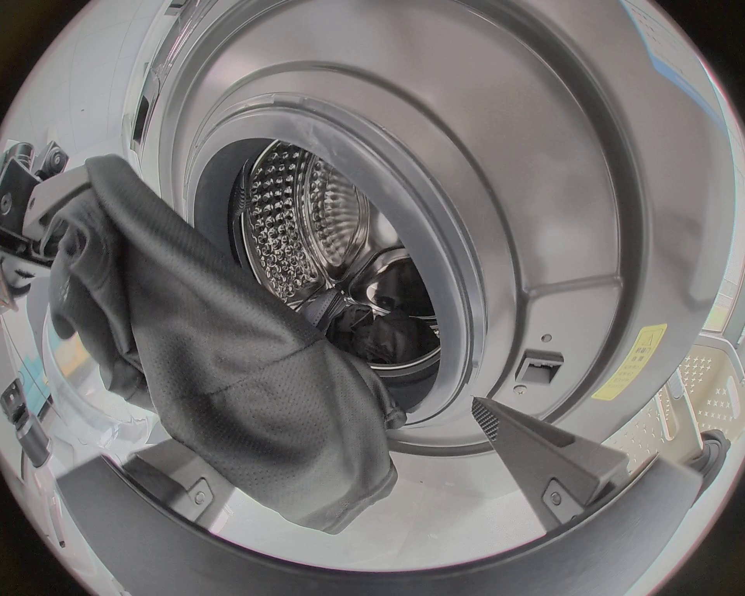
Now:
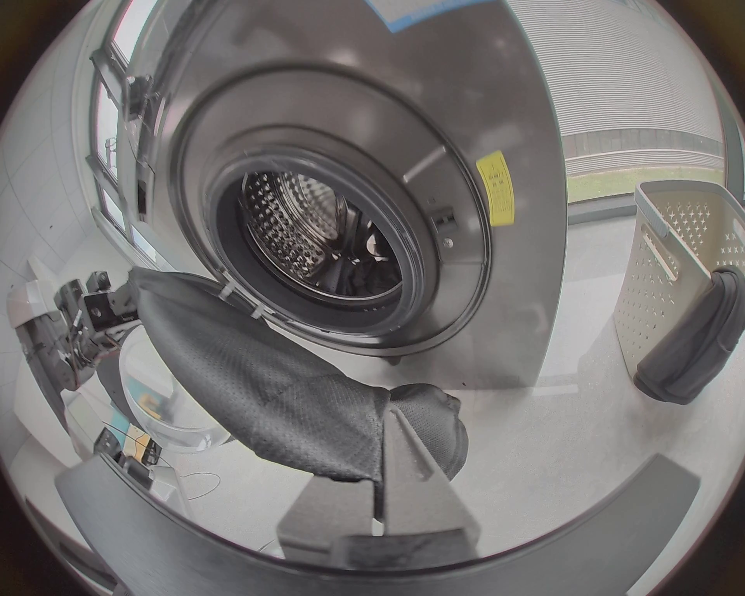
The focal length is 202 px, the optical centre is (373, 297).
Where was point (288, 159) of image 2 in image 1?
[344, 141]
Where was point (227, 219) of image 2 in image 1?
[214, 196]
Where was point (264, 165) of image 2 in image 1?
[292, 134]
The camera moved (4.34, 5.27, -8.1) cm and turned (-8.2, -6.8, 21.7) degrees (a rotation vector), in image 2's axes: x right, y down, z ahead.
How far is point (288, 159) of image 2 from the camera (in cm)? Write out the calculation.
Match in image 1: (344, 141)
Lens distortion: too large to triangulate
Depth by eye ≈ 14.0 cm
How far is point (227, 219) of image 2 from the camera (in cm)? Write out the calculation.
Match in image 1: (214, 196)
Lens distortion: too large to triangulate
Depth by eye ≈ 24.5 cm
